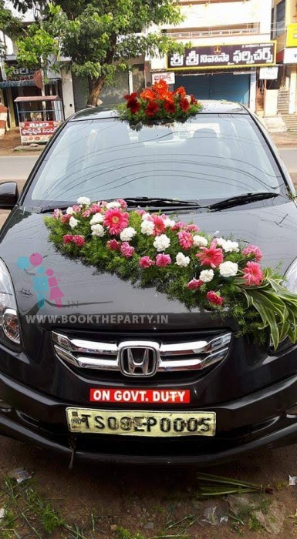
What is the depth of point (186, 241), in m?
2.05
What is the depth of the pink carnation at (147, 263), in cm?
197.5
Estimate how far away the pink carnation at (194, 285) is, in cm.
187.1
